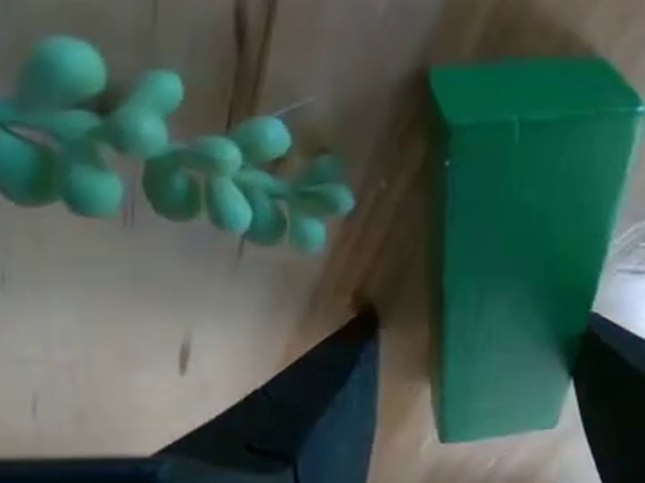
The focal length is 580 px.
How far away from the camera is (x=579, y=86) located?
0.067 metres

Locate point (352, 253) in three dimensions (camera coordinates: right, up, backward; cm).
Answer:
(0.5, -0.2, -9.8)

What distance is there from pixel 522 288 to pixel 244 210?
0.042 meters

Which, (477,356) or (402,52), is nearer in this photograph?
(402,52)

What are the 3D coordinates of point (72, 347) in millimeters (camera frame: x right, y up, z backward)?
(-43, -19, -112)

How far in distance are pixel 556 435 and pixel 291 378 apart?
10.4cm

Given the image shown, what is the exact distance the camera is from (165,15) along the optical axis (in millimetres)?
72

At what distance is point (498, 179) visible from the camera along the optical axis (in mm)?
71

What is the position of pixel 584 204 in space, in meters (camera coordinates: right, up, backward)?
(0.035, 0.005, -0.074)

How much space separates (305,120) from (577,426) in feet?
0.387

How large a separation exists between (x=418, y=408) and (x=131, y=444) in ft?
0.205

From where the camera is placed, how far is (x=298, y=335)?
112 mm

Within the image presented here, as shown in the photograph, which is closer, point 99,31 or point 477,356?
point 99,31

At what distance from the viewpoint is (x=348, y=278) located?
102 mm

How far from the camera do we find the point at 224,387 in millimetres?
121

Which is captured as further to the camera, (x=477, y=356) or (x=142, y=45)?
(x=477, y=356)

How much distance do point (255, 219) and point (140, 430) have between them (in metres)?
0.066

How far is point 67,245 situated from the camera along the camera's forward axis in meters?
0.095

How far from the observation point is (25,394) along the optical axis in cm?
12.1

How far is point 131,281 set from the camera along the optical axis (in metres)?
0.101

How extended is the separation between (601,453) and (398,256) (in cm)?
4.6
